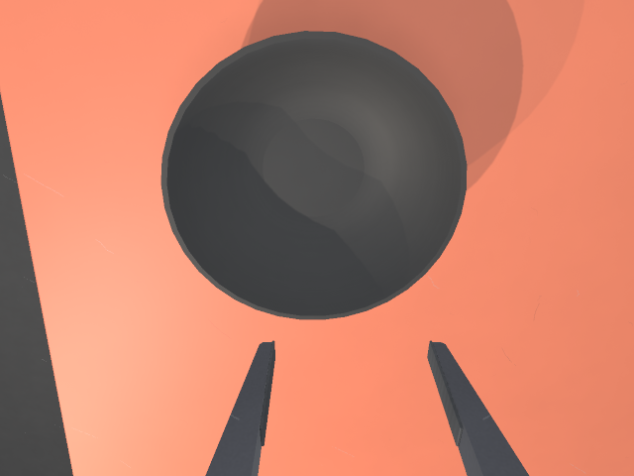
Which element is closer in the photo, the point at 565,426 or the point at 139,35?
the point at 139,35

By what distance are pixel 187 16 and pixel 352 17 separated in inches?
3.50

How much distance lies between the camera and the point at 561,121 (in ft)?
0.848

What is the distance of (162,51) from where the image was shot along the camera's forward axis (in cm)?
23.6

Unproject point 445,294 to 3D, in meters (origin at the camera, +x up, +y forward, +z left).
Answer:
(-0.042, 0.315, -0.096)

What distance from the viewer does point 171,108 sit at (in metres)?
0.250

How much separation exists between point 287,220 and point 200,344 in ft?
0.428

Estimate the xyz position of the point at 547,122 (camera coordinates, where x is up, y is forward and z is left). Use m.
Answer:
(0.070, 0.259, -0.141)

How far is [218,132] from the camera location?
0.780 ft

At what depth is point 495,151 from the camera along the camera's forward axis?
0.873 feet

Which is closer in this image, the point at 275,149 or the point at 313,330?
the point at 275,149

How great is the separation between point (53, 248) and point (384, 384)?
0.272m

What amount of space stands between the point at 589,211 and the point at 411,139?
0.144m

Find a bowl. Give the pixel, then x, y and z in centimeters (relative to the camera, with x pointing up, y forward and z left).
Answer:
(313, 175), at (4.0, 26.6, 0.2)

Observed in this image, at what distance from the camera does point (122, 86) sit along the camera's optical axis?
0.799ft

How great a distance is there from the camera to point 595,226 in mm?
292

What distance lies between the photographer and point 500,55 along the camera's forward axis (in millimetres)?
240
